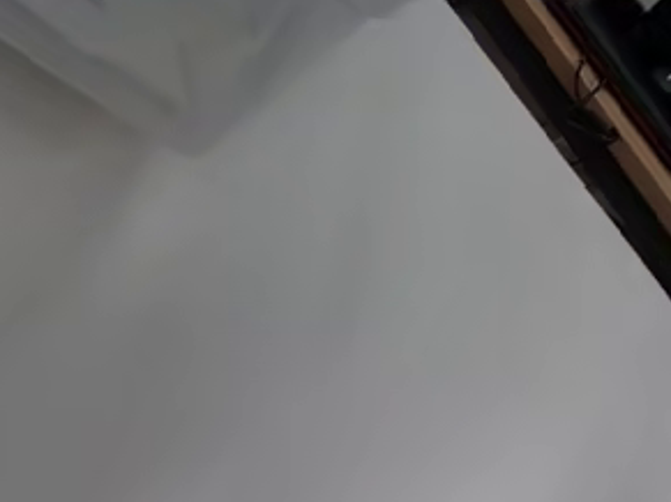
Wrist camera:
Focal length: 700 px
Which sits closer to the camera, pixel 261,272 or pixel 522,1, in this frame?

pixel 261,272

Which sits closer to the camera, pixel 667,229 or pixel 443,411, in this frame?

pixel 443,411

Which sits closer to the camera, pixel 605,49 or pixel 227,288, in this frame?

pixel 227,288

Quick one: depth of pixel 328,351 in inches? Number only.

13.5

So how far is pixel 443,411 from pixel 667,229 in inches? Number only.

34.2

